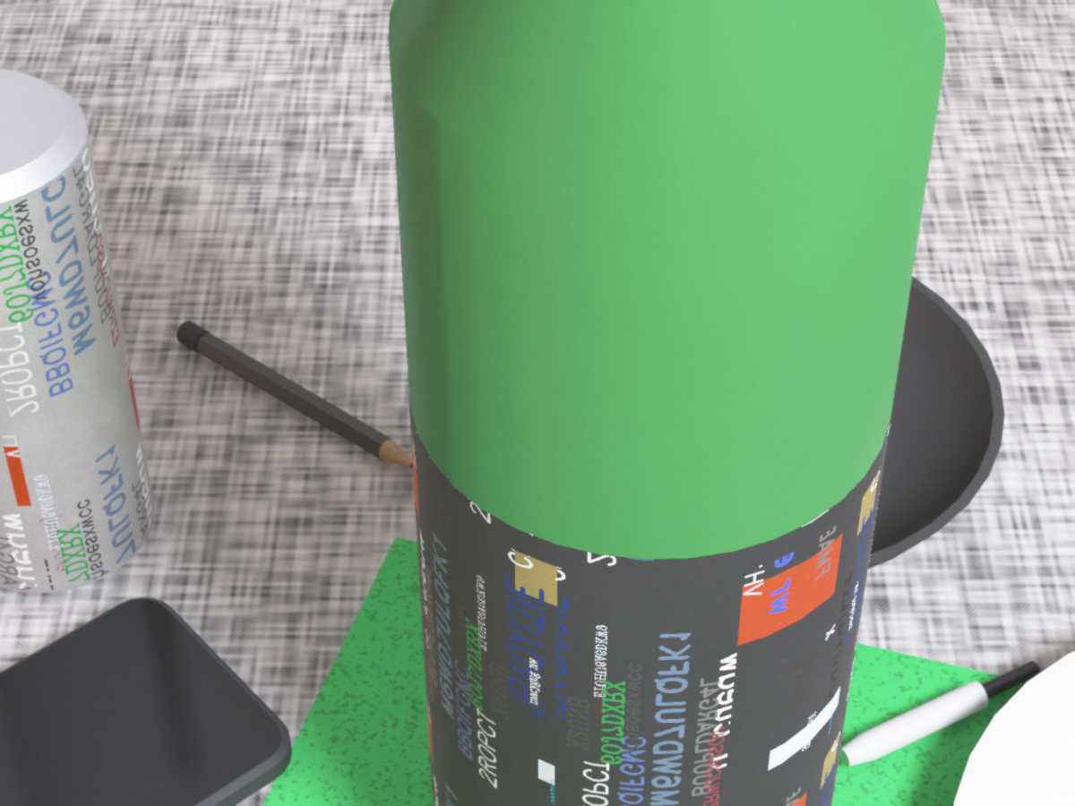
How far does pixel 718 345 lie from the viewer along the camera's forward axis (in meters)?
0.33

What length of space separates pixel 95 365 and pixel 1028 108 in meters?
0.35

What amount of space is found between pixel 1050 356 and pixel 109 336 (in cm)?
27.7

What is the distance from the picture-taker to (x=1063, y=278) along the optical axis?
0.66 m

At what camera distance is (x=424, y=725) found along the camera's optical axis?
0.53 meters

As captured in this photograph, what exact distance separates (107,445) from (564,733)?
0.19 m

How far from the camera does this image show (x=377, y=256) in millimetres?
665

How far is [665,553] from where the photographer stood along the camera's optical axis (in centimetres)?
35.8

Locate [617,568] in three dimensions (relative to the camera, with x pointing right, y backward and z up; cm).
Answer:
(1.4, -36.2, -2.8)

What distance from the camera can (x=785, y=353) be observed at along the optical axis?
0.33 meters

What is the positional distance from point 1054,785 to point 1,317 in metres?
0.27

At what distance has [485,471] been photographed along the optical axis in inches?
14.21

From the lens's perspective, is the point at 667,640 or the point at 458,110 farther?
the point at 667,640

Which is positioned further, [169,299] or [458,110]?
[169,299]

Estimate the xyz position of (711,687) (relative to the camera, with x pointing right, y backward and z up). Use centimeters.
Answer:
(3.1, -38.4, -5.1)

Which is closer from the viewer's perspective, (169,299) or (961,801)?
(961,801)

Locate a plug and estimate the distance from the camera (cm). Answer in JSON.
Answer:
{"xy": [931, 716], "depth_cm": 52.2}

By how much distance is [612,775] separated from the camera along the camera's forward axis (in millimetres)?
401
